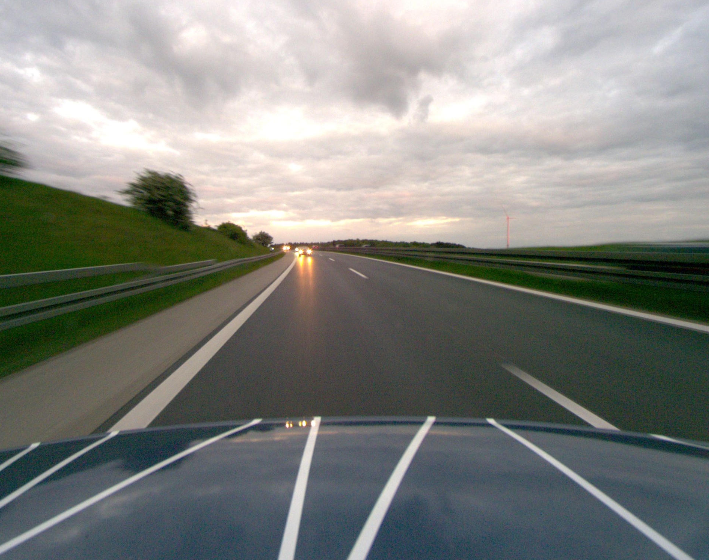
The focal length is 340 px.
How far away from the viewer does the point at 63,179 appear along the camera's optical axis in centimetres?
1781

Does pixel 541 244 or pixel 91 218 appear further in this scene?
pixel 541 244

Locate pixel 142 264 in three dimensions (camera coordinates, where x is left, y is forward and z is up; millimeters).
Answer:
(10386, 15369, 714)

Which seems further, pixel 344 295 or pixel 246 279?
pixel 246 279

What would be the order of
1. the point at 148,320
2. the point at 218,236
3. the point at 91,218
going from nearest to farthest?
the point at 148,320 → the point at 91,218 → the point at 218,236

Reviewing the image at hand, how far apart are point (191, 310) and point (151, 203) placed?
87.0 ft

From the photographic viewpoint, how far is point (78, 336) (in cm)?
570

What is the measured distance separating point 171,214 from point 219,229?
20591 millimetres

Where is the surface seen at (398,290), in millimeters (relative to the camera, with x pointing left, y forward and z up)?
(-1395, 12019, -319)

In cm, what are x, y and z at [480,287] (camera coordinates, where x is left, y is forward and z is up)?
(-419, 1223, -21)

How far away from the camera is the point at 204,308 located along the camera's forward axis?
9.03 metres

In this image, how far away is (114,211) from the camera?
21.7 meters

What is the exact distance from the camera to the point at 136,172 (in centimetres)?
2764

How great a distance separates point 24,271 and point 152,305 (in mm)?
4293

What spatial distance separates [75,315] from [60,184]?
18.6m

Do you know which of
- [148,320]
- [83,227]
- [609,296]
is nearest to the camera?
[148,320]

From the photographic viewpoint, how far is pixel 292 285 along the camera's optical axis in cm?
1385

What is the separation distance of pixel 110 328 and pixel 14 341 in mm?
1430

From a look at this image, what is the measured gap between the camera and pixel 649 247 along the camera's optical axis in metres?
27.9

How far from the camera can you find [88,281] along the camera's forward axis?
6001 millimetres

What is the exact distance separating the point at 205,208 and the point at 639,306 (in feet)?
113

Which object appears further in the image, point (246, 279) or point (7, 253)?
point (246, 279)

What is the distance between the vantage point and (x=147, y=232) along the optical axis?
21.0 m
